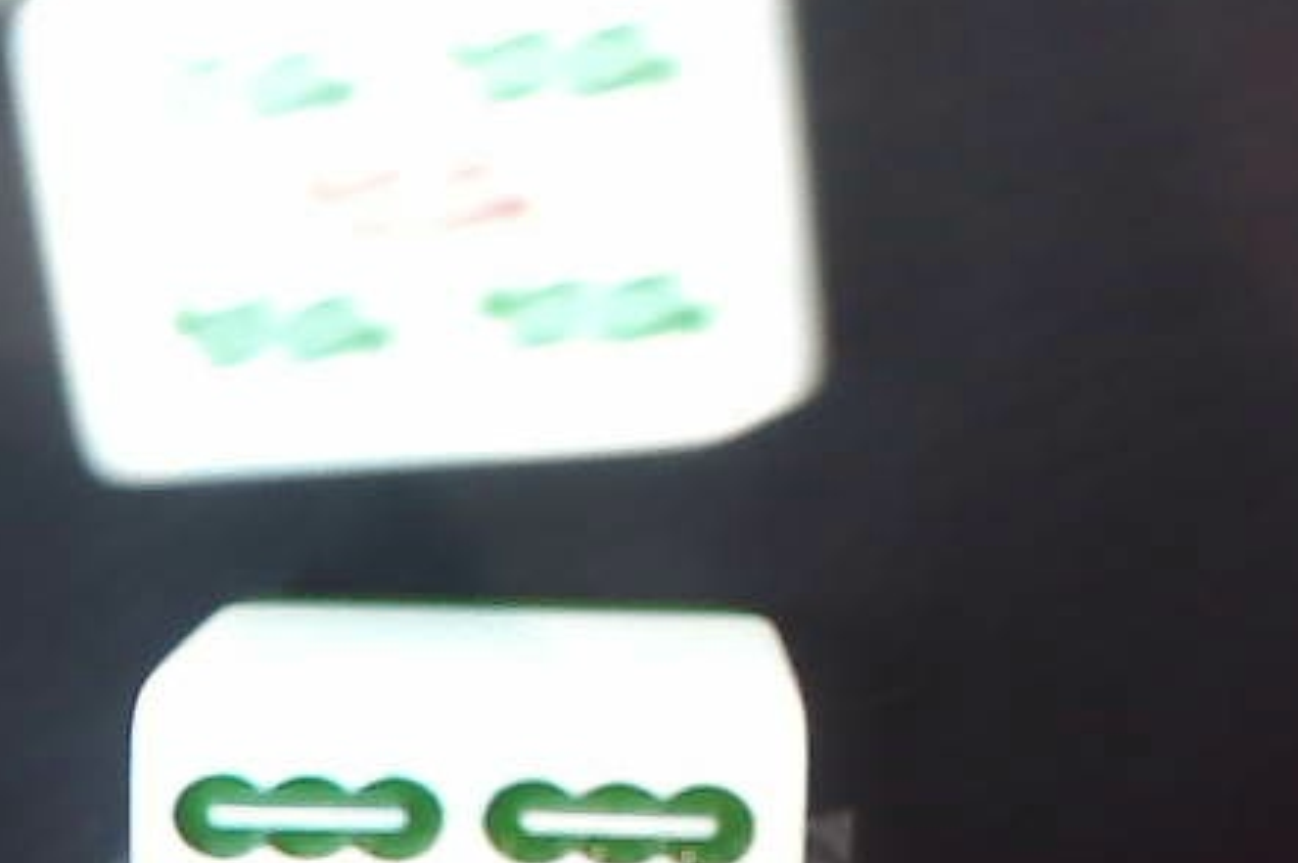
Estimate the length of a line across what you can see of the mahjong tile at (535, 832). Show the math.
Real size ≈ 4.4 cm
Opposite edges: (130, 832), (806, 832)
Size in the image = 806 − 130 = 676 px
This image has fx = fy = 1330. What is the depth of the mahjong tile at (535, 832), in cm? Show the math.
Distance = focal length × real size ÷ size in the image = 1330 × 4.4 ÷ 676 = 8.7 cm
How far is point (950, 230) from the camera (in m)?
0.100
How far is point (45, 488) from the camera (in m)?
0.108
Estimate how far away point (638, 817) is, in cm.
8.7
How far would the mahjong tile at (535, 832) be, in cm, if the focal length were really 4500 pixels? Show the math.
Distance = focal length × real size ÷ size in the image = 4500 × 4.4 ÷ 676 = 29.3 cm
